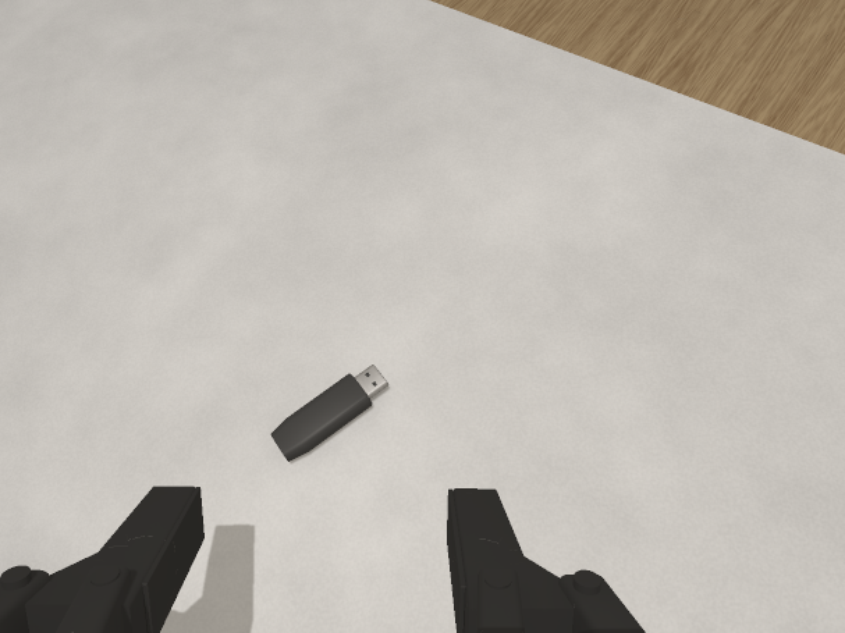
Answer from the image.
Input: Tell me the distance from the camera to the plug.
Output: 0.186m.
Input: is point (316, 291) more right than the gripper fingers
Write 1 for yes and 0 for no.
Output: 0
Input: Determine whether the gripper is lined up with point (376, 419) to a tolerance of 0.02m. Write 1 for yes and 0 for no.
Output: 1
Input: Distance from the jaw tips to point (306, 88) along the approach axis?
Output: 0.146m.
Input: what correction lines the end effector up with point (306, 88)? horizontal and vertical
Output: 0.021m to the left, 0.097m up.
